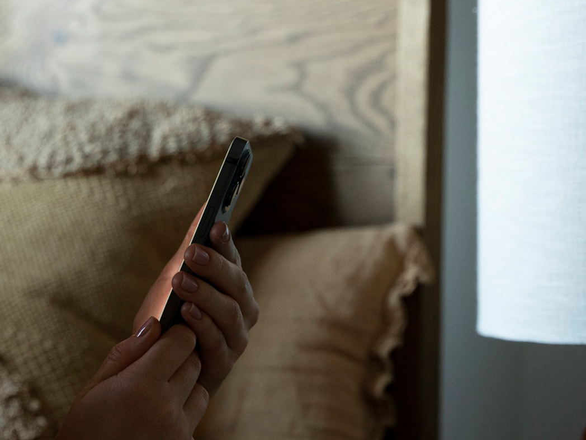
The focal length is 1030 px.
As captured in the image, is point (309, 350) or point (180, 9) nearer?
point (309, 350)

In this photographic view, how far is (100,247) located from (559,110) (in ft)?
2.04

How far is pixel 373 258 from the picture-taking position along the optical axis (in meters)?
1.41

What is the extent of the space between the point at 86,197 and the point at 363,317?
0.40 metres

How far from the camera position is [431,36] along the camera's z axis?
1.51 metres

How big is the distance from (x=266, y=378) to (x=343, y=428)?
11cm

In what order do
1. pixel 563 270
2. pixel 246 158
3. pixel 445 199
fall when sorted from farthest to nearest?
pixel 445 199, pixel 563 270, pixel 246 158

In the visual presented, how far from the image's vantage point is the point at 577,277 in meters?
0.97

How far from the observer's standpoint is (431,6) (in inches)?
59.1

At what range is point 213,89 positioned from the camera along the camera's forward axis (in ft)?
5.28

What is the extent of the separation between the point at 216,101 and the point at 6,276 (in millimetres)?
480

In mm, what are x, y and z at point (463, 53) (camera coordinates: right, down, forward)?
(283, -280, 1769)

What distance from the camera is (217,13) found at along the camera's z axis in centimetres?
161

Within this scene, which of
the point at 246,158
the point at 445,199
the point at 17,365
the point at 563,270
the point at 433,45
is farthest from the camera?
the point at 445,199

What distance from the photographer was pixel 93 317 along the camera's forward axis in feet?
4.30

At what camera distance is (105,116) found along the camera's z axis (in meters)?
1.43

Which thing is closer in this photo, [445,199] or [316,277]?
[316,277]

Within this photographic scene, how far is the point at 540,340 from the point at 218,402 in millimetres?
478

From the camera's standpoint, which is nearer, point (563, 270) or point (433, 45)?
point (563, 270)

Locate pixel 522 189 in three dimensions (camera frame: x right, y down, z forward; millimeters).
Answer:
(215, -29, 1004)

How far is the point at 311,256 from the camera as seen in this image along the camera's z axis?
4.68 feet

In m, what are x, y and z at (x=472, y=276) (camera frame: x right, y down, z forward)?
(0.30, 0.09, 1.78)

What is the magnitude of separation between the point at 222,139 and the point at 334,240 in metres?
0.21
